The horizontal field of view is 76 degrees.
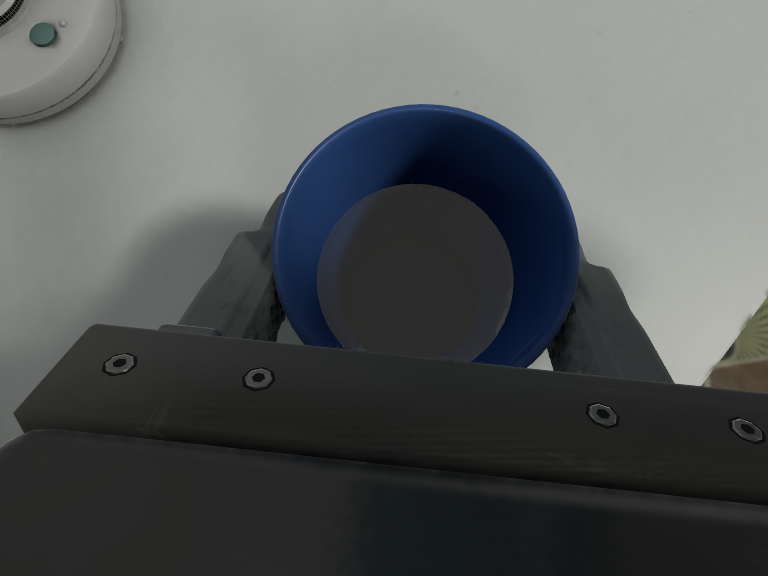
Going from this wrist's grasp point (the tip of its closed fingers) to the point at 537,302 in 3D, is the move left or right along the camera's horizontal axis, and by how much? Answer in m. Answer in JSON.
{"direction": "right", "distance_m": 0.030}

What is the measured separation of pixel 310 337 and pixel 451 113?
0.216 ft

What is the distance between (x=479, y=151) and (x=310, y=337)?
0.224 feet

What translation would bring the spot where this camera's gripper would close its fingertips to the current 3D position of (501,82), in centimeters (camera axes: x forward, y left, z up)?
(7.2, -4.4, 7.9)

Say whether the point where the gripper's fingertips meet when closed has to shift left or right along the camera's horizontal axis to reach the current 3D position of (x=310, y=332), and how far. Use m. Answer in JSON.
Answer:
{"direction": "left", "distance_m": 0.030}

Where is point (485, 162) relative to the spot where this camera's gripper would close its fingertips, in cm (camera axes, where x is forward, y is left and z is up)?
(-2.5, -1.7, 1.6)

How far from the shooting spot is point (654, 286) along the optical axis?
21.8 cm

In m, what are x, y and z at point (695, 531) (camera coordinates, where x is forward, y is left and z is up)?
(0.057, -0.036, -0.028)

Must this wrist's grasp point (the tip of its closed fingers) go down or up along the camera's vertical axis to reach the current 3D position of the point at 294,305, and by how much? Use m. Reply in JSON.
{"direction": "down", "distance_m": 0.023}

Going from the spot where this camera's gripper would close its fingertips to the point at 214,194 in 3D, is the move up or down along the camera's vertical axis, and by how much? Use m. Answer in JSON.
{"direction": "up", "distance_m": 0.024}

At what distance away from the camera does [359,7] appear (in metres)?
0.242

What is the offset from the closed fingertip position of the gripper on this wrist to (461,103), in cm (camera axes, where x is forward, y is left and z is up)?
(7.1, -2.5, 6.9)

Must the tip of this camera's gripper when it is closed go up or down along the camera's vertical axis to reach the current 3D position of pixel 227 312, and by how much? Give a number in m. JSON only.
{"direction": "down", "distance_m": 0.024}

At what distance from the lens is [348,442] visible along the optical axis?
0.211ft

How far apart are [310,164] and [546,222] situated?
6.3cm

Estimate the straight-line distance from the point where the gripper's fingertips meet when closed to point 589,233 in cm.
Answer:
10.1

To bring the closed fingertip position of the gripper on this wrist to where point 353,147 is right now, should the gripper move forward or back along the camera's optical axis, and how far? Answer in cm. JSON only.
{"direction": "back", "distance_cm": 3.2}

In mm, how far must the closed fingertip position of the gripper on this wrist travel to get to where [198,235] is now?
113

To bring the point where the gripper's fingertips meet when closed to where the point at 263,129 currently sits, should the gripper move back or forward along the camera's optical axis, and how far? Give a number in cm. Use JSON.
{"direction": "forward", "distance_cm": 6.8}

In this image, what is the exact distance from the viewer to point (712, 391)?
0.077 metres
